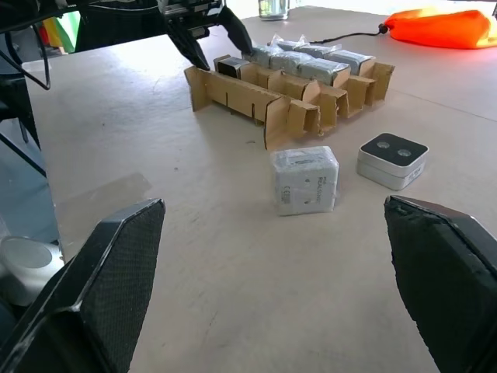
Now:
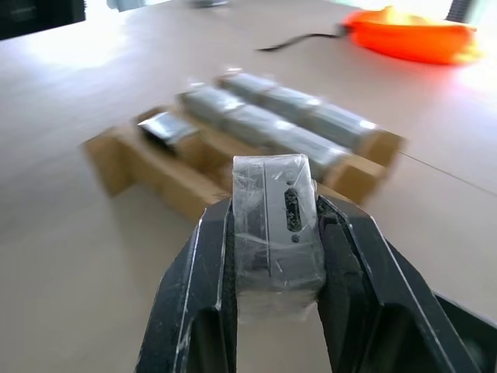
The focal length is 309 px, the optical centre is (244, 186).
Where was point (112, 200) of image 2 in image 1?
[195, 112]
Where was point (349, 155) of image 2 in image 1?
[349, 72]
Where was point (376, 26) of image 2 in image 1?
[407, 20]
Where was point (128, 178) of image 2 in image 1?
[207, 98]
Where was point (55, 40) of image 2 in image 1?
[163, 41]
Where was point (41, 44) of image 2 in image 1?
[154, 44]
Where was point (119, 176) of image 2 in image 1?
[202, 95]
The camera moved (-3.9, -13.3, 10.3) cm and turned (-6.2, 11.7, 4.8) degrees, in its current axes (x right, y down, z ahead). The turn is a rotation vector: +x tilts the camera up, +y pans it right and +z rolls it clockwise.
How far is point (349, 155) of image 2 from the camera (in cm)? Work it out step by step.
Match in image 1: (349, 72)
Lens distortion: small
Without the rotation = (349, 72) rotated by (6.2, -11.7, -4.8) degrees = (274, 32)
Disparity in y = 32 − 155 = -123 px
Pixels from centre = 32 − 186 = -154 px
Depth = (focal length × move down − pixels from centre × move ahead) ÷ disparity = (309 × (-13.3) − (-154) × 10.3) ÷ (-123) = (-4109.7 − (-1586.2)) ÷ (-123) = -2523.5 ÷ (-123) = 20.5 cm
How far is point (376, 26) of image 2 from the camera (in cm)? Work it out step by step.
Match in image 1: (407, 20)
Lens distortion: small
Without the rotation = (407, 20) rotated by (6.2, -11.7, -4.8) degrees = (326, -21)
Disparity in x = 326 − 376 = -50 px
Pixels from centre = 326 − 244 = 82 px
Depth = (focal length × move right − pixels from centre × move ahead) ÷ disparity = (309 × (-3.9) − 82 × 10.3) ÷ (-50) = (-1205.1 − 844.6) ÷ (-50) = -2049.7 ÷ (-50) = 41.0 cm
